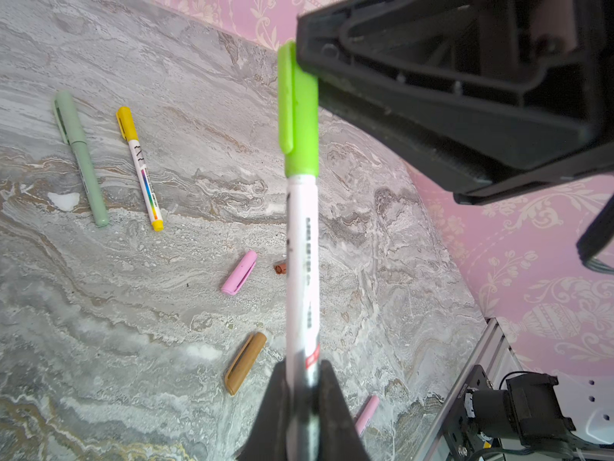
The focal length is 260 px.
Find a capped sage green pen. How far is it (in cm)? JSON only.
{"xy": [81, 160], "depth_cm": 24.2}
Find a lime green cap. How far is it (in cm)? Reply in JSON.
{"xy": [301, 119], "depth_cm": 7.8}
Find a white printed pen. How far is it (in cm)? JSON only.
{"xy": [301, 259], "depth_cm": 7.6}
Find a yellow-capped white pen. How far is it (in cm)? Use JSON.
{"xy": [139, 167], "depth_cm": 27.4}
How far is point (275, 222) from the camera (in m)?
0.367
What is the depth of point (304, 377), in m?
0.073
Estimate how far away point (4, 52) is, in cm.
25.1
